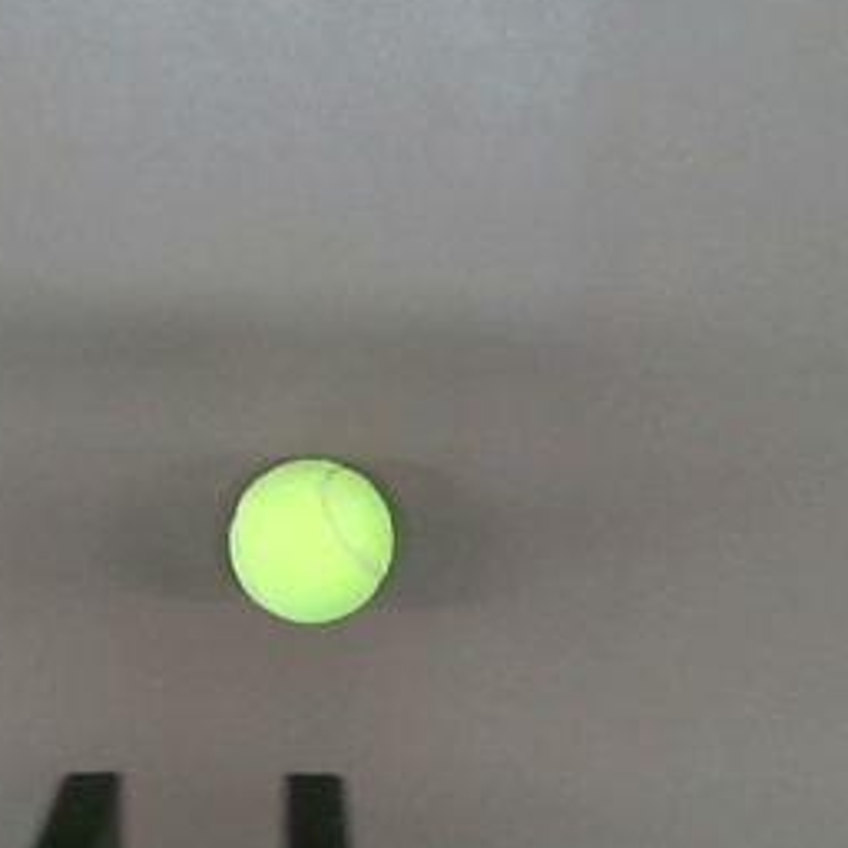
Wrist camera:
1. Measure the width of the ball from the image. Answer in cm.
6.1 cm
